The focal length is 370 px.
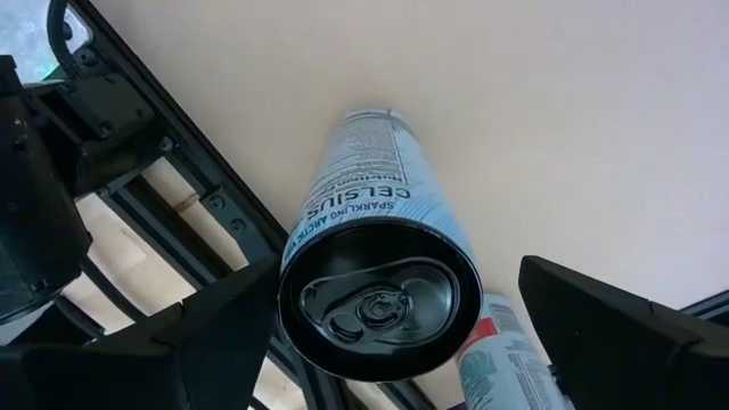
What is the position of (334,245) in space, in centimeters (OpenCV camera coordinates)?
(-0.8, 0.9, 8.8)

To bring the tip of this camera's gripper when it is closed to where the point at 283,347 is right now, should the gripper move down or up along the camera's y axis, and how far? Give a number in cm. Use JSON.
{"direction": "down", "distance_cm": 7.8}

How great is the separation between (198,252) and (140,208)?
4.0 centimetres

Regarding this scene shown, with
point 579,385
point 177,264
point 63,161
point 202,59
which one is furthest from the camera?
point 177,264

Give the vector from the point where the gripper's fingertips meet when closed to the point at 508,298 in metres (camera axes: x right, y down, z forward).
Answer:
(0.104, 0.055, 0.189)

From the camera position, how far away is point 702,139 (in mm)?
279

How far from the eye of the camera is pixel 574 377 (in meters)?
0.084

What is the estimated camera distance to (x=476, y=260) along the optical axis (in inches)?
11.05

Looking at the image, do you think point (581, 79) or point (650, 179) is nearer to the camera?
point (581, 79)

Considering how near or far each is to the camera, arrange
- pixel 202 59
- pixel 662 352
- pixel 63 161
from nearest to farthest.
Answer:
pixel 662 352 → pixel 63 161 → pixel 202 59

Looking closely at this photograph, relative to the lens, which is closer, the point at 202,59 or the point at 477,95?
the point at 202,59

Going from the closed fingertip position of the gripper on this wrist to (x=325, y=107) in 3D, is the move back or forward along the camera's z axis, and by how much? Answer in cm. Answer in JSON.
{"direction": "forward", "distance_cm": 10.3}

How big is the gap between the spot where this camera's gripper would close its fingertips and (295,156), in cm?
13.3

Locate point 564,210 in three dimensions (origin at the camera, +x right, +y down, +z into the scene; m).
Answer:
(0.150, 0.001, 0.279)

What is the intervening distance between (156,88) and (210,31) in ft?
0.134

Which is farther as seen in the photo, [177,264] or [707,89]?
[707,89]

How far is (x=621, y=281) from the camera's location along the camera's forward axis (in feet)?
1.066

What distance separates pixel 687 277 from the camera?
33.5cm

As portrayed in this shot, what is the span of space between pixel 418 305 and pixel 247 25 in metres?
0.170

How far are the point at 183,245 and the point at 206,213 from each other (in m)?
0.023

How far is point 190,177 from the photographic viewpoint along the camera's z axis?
0.686 feet

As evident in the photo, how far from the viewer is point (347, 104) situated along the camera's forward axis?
0.705 ft

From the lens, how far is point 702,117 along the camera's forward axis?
0.887ft

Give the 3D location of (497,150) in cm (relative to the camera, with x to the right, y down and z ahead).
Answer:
(8.7, -3.9, 24.7)

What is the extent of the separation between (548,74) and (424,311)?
0.204m

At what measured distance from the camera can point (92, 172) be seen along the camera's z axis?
0.551 feet

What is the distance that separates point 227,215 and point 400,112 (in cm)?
12.2
